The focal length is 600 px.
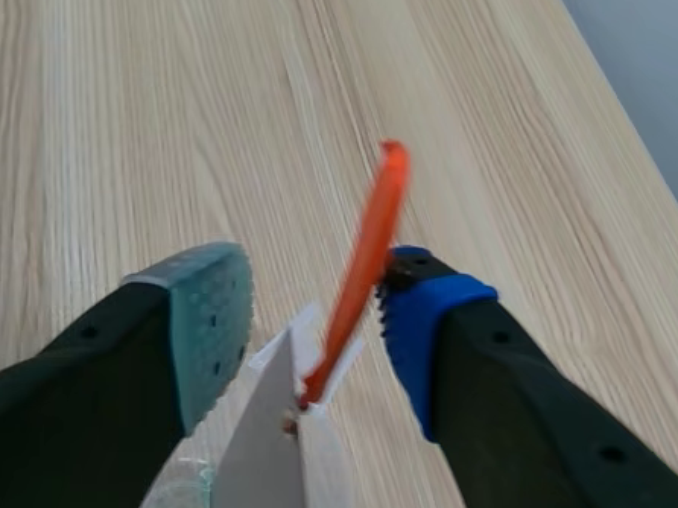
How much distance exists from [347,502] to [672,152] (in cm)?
63.2

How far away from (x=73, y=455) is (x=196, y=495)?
19.0 centimetres

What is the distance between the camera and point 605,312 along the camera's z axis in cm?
34.3

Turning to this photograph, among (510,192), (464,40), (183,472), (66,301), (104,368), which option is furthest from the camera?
(464,40)

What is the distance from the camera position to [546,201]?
0.375 metres

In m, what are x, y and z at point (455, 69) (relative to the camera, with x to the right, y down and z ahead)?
(0.082, -0.130, 0.416)

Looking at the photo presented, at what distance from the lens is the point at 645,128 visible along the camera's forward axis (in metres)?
0.689

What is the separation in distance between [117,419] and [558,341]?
0.937ft

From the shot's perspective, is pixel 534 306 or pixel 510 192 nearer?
pixel 534 306

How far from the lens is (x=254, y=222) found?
32.1 centimetres

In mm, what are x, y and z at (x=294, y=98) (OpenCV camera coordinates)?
(-27, -96, 370)

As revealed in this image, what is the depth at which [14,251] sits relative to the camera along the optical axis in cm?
28.5

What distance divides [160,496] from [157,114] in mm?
203

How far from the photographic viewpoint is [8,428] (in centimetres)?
6.7

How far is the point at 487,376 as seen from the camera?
82mm

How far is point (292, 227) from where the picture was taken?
32.5cm

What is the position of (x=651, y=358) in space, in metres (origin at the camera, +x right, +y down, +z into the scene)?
(0.181, 0.060, 0.334)

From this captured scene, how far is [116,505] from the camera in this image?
9.0cm

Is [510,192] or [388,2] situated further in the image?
[388,2]

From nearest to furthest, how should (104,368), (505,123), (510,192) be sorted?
(104,368)
(510,192)
(505,123)

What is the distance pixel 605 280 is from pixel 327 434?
0.648 feet

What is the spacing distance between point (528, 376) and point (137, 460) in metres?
0.061
